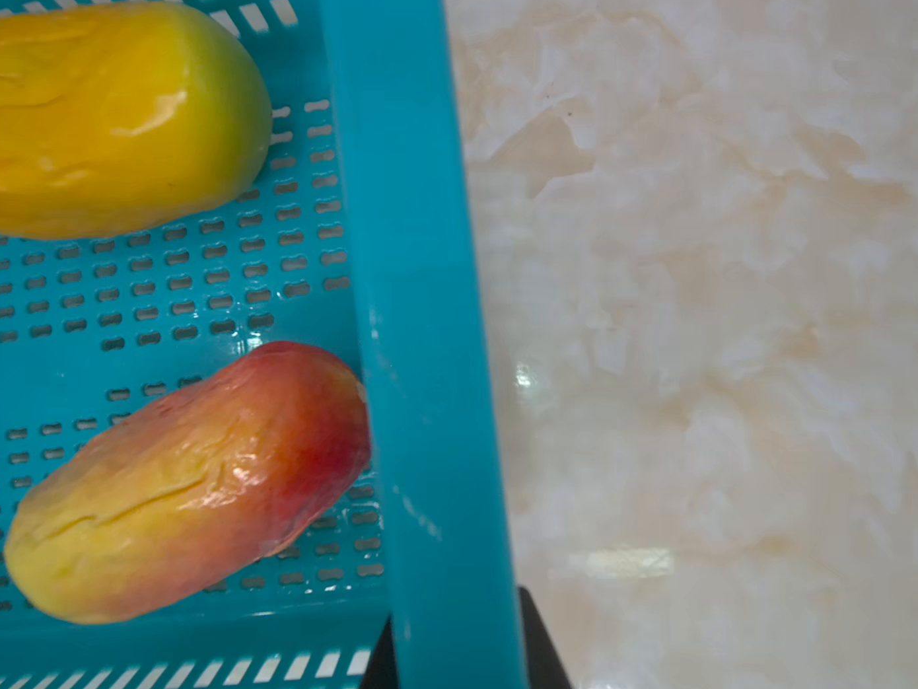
Input: Swinging the camera to the right, is the red-yellow mango at x=186, y=487 lost from view later or earlier than the middle of the current shot?
Output: earlier
Input: After a left-right mirror of this image, would the yellow mango at x=69, y=119 sit in the right or left half?
Output: right
